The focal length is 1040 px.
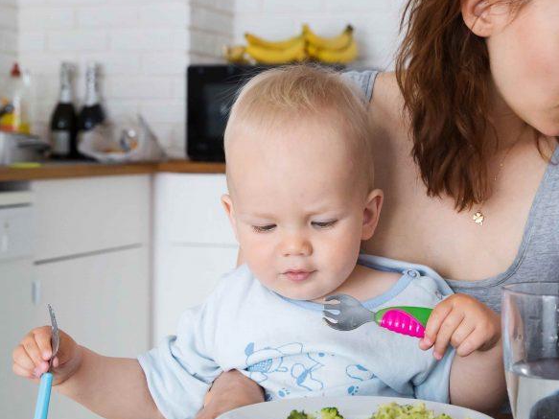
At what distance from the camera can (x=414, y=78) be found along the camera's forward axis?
136 centimetres

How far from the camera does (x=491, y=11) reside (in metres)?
1.25

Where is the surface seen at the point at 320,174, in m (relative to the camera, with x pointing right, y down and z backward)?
(0.04, -0.04, -1.12)

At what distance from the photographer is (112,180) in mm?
3129

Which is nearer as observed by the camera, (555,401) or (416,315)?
(555,401)

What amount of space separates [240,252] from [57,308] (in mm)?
1630

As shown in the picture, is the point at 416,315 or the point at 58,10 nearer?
the point at 416,315

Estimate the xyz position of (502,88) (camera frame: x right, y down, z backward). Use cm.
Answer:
(28, -15, -129)

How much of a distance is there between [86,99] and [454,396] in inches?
109

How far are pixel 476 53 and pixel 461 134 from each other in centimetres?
11

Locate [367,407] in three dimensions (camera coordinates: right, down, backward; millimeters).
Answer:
(79, 176, -927)

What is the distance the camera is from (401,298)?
1.18 meters

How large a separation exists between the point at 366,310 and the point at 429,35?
422mm

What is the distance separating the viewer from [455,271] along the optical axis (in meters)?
1.34

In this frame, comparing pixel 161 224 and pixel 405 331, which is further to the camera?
pixel 161 224

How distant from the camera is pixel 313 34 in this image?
3.70 metres

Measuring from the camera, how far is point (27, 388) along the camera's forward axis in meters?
2.66

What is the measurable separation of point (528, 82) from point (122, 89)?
2.65 m

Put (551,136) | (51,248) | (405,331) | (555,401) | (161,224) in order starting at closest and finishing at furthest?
(555,401) < (405,331) < (551,136) < (51,248) < (161,224)

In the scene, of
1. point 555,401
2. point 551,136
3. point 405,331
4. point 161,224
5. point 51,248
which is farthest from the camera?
point 161,224

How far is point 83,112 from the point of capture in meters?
3.68

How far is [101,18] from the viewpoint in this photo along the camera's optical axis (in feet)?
12.3

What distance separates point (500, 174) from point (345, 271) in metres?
0.34
